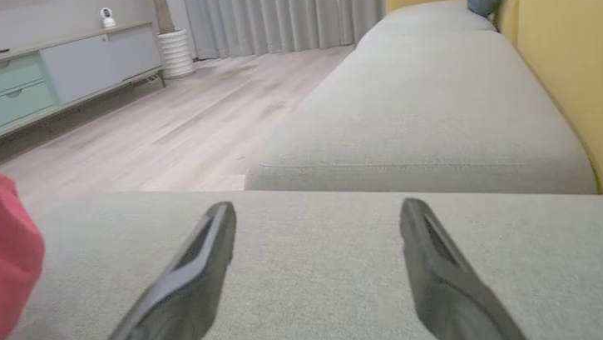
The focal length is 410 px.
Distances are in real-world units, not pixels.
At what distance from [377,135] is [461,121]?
0.460 feet

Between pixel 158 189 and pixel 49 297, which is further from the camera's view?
pixel 158 189

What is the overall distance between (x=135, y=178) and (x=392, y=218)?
1455mm

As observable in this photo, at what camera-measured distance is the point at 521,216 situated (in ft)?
1.25

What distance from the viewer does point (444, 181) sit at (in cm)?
60.6

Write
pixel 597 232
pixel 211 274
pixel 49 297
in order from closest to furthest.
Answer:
1. pixel 211 274
2. pixel 597 232
3. pixel 49 297

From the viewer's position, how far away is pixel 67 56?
2.44 meters

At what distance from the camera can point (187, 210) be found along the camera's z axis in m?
0.52

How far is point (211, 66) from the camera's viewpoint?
389.6 centimetres

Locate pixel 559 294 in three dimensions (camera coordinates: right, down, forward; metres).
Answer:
(0.184, 0.089, 0.282)

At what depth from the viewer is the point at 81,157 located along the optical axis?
2.01 metres

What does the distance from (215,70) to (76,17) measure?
43.49 inches

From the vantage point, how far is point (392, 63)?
1.11m

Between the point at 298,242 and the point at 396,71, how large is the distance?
74.4 centimetres

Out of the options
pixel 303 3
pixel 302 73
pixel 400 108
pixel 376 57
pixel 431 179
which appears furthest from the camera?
pixel 303 3

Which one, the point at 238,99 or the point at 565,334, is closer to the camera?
the point at 565,334

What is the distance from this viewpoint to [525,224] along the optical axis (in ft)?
1.20

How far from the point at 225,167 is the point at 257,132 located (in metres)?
0.39

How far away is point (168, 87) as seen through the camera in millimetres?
3284

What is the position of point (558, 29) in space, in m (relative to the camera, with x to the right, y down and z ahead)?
(0.536, -0.293, 0.836)

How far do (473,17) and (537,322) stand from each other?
5.928 feet

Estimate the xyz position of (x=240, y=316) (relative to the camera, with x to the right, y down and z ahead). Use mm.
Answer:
(-48, 115, 318)

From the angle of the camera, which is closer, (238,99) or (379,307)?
(379,307)
